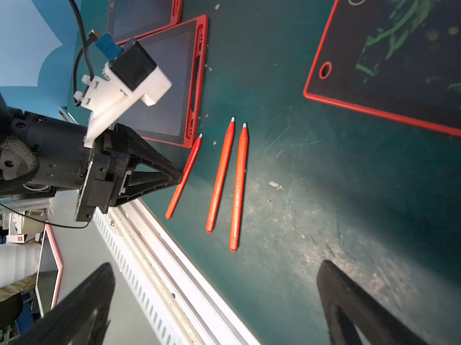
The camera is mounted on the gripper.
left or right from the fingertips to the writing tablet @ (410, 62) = Right
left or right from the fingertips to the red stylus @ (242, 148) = Right
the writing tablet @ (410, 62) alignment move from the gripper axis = 12.0 centimeters to the right and 8.0 centimeters up
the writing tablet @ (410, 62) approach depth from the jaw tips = 7.6 centimeters
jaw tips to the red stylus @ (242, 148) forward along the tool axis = 12.2 centimeters
